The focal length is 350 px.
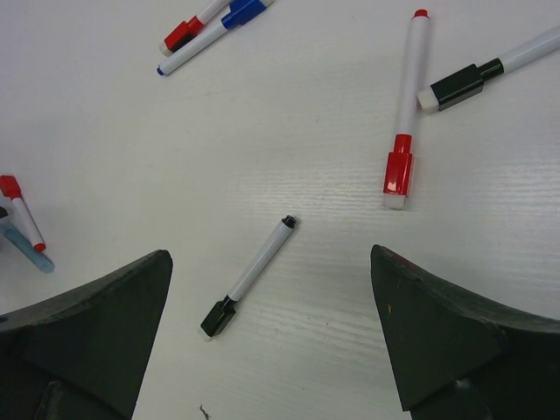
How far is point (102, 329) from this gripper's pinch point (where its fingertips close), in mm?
72

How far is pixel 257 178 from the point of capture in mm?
242

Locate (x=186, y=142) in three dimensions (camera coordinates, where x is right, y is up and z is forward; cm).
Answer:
(-7.5, 5.6, 27.4)

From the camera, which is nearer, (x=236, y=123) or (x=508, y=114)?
(x=508, y=114)

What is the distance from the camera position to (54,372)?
0.07 m

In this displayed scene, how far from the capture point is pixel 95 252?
320 mm

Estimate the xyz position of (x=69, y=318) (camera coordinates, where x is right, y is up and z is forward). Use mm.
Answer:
(-49, -25, 79)

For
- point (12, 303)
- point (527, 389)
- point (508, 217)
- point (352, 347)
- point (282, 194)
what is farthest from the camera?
point (12, 303)

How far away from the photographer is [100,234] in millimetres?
318

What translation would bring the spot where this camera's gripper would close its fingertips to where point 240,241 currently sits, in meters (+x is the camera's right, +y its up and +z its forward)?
(-0.024, -0.001, 0.098)

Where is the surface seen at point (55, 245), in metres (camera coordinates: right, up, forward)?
(-0.231, -0.034, 0.350)

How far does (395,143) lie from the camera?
7.60 inches

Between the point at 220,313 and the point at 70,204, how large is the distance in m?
0.21

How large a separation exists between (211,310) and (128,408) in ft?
0.45

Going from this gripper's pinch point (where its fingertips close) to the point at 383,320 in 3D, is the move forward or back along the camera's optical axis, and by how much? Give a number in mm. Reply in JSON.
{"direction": "back", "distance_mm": 18}

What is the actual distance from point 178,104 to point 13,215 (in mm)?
261

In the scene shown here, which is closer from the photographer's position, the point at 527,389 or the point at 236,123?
the point at 527,389

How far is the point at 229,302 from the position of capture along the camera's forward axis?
0.24 meters

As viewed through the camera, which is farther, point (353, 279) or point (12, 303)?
point (12, 303)

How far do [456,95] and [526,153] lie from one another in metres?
0.04

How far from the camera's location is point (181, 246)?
0.893 feet

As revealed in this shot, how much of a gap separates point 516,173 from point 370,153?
75 millimetres

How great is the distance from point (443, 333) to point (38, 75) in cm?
46.0

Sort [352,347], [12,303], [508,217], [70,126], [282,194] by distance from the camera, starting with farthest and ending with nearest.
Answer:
[12,303] > [70,126] > [282,194] > [352,347] > [508,217]

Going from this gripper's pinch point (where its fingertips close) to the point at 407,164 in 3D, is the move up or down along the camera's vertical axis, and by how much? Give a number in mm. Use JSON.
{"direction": "up", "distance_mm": 46}

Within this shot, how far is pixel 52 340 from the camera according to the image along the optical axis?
7.3 cm

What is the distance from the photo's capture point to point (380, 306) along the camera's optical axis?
0.443ft
